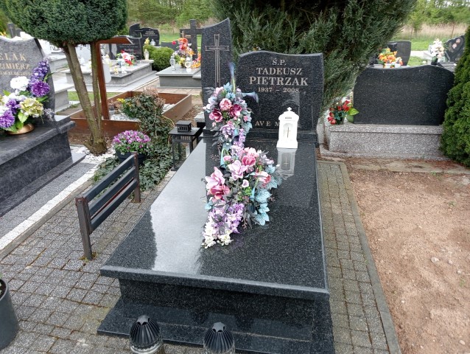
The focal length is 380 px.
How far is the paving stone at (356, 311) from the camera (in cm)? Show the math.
Edges: (347, 310), (363, 310)
Real size ≈ 9.1 cm
Apparent size = 363 - 347 = 16 px
Depth = focal length * real size / apparent size = 380 * 9.1 / 16 = 216.1 cm
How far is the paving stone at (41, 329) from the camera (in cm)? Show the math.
Edges: (30, 325), (54, 329)
Real size ≈ 11.9 cm
Apparent size = sqrt((54 - 30)^2 + (329 - 325)^2) = 24 px
Depth = focal length * real size / apparent size = 380 * 11.9 / 24 = 188.4 cm
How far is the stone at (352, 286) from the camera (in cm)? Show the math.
Edges: (343, 288), (359, 288)
Real size ≈ 9.7 cm
Apparent size = 359 - 343 = 16 px
Depth = focal length * real size / apparent size = 380 * 9.7 / 16 = 230.4 cm
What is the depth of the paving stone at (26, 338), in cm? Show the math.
Edges: (16, 336), (37, 342)
Real size ≈ 10.2 cm
Apparent size = sqrt((37 - 16)^2 + (342 - 336)^2) = 22 px
Depth = focal length * real size / apparent size = 380 * 10.2 / 22 = 176.2 cm
